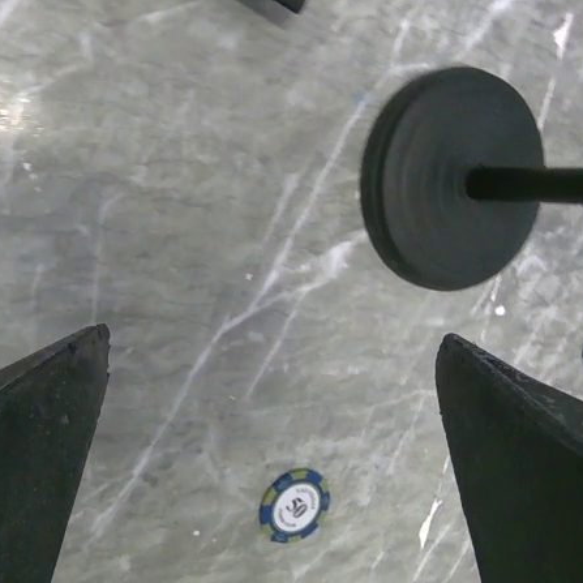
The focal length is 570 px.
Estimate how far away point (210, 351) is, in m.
0.255
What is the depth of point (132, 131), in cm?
22.3
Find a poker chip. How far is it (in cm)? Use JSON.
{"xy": [296, 497], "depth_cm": 28.8}
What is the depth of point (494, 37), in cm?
29.8
